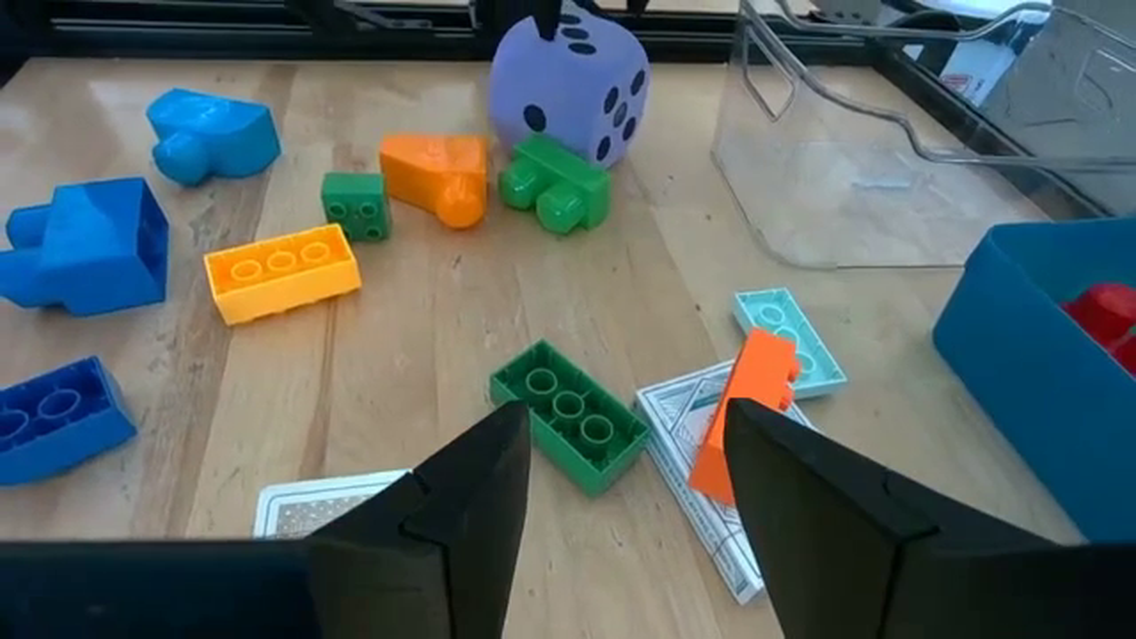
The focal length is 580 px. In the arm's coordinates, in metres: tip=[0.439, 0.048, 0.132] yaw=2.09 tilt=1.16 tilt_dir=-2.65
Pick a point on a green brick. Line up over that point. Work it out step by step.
Green brick: pixel (568, 412)
Spot straight below the gripper: below the image
Error right in the image ≈ -0.007 m
Error up in the image ≈ 0.083 m
Image right, in the arm's axes = (cos(yaw), sin(yaw)) = (cos(2.09), sin(2.09)) = (-0.496, 0.868)
Image up, in the arm's axes = (-sin(yaw), cos(yaw)) = (-0.868, -0.496)
Move = error right × image right + error up × image up = -0.007 × (-0.496, 0.868) + 0.083 × (-0.868, -0.496) = (-0.069, -0.047) m
Target = tip + move = (0.439, 0.048) + (-0.069, -0.047) = (0.370, 0.001) m
Distance to move = √((-0.069)² + (-0.047)²) = 0.083 m
Lined up before the move (within 0.02 m)? 0.083 ≥ 0.02, so no
